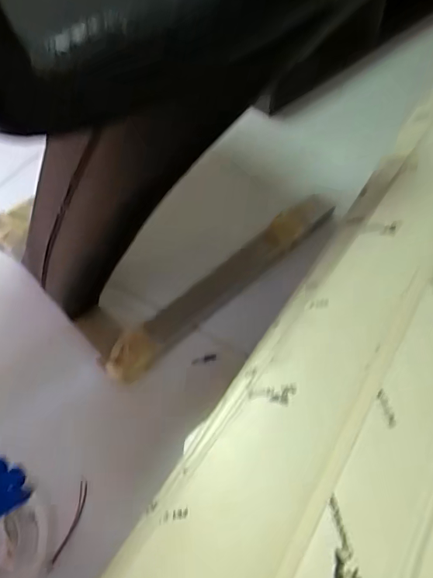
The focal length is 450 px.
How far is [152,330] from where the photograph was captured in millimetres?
674

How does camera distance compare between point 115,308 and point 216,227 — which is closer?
point 115,308

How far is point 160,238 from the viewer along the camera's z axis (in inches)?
43.83

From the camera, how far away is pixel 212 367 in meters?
0.65

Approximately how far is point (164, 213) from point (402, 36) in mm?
795

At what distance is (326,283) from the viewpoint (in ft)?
1.77

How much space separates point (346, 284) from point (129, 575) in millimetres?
363

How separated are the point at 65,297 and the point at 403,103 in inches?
33.28

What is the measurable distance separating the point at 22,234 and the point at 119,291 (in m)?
0.23

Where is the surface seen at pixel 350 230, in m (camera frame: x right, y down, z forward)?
(0.183, -0.080, 0.616)

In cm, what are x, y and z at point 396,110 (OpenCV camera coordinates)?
(40.5, -40.1, 101.3)

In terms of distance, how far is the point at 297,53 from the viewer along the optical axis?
0.50 meters

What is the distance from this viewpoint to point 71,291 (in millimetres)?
703

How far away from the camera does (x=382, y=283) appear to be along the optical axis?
510mm

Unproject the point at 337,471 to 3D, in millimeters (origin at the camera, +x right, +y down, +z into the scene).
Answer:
(95, 144, 354)

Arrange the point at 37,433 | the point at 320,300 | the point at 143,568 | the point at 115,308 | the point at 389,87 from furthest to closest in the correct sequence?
1. the point at 389,87
2. the point at 115,308
3. the point at 37,433
4. the point at 320,300
5. the point at 143,568

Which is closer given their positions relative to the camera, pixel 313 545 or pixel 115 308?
pixel 313 545

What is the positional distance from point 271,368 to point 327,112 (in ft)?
2.39

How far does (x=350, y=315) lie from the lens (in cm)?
49.3

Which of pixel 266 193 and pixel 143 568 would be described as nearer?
pixel 143 568

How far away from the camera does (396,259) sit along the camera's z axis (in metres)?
0.54

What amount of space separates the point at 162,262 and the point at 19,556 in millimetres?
736

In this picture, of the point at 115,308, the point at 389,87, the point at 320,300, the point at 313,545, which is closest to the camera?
the point at 313,545
